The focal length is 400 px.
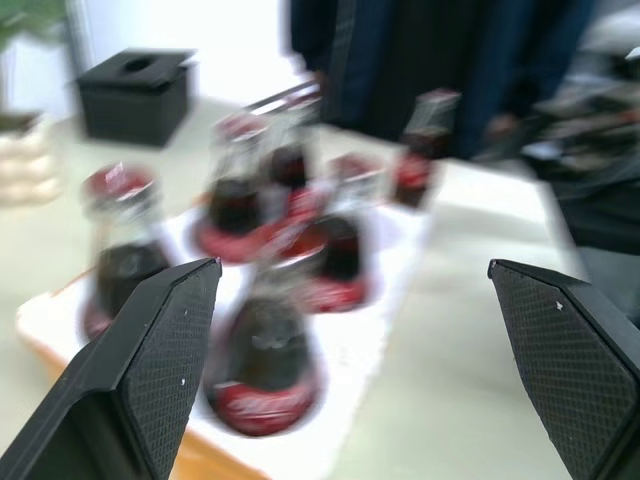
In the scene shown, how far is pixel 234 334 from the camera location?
17.9cm

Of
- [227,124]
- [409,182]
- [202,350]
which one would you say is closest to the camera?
[202,350]

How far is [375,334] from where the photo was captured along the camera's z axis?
24.5cm

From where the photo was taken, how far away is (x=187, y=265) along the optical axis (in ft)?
0.296

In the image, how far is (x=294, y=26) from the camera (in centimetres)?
86.7

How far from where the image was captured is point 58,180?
49.6 centimetres

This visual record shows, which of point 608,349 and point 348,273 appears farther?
point 348,273

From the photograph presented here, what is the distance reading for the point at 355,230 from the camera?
0.836 feet

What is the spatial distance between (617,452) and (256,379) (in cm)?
14.8

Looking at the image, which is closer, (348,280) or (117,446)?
(117,446)

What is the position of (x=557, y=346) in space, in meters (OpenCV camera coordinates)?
(0.045, 0.020, 0.074)

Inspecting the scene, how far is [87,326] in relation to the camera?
21.0cm

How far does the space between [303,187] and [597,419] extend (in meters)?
0.310

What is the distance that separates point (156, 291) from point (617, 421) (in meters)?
0.080

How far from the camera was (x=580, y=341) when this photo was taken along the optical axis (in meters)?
0.067

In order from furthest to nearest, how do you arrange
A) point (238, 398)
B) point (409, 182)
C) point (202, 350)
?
point (409, 182) → point (238, 398) → point (202, 350)

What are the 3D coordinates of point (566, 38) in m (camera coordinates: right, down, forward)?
(0.495, -0.408, 0.784)

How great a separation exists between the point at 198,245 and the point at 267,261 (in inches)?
5.25

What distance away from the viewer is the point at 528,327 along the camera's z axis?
85 mm

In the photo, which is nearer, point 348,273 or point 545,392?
point 545,392

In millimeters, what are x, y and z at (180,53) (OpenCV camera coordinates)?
(-273, -369, 770)

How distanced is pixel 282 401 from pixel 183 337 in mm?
129

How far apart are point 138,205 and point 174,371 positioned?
0.482 ft
